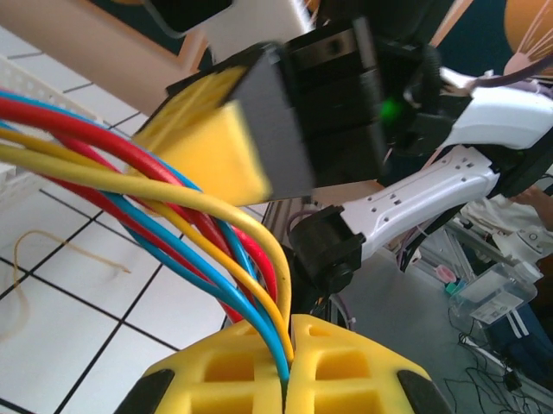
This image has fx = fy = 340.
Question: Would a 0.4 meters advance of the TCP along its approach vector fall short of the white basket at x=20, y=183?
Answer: no

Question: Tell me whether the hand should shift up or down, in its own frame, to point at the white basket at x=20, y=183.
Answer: Shift down.

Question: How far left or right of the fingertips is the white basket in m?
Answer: Looks like 0.27 meters left.

